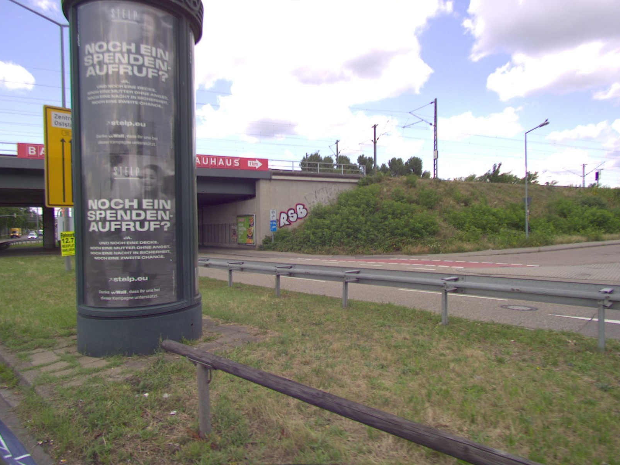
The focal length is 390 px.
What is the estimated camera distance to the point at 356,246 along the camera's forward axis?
92.6 ft

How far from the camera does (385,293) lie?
10.9 metres

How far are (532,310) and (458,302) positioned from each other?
1.53 metres

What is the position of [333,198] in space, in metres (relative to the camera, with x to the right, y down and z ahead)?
(2.26, -3.14, 36.58)

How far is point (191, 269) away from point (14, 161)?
92.5 feet

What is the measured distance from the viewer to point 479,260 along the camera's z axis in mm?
23188

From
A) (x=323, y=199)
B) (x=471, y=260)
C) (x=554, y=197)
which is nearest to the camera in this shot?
(x=471, y=260)

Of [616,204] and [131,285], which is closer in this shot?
[131,285]

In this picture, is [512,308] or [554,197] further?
[554,197]

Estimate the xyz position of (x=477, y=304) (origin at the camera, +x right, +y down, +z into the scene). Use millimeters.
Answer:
(3857, 1618, 9062)

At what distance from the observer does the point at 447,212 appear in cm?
3368

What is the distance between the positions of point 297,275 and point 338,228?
20.7m

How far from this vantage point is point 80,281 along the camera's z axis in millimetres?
13284

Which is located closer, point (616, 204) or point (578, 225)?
point (578, 225)

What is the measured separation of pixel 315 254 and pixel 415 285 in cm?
2198

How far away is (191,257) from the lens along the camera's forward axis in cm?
484

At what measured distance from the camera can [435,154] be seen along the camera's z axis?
40.8 metres

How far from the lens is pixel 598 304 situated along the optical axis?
5.25 m

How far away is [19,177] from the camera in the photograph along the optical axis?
27197mm

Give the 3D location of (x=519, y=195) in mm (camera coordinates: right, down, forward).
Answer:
(23673, -4049, 44478)

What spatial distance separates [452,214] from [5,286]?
96.0 ft

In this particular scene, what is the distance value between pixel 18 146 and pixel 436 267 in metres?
27.8

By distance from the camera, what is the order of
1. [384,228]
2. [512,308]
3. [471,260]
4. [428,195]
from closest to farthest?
[512,308] → [471,260] → [384,228] → [428,195]
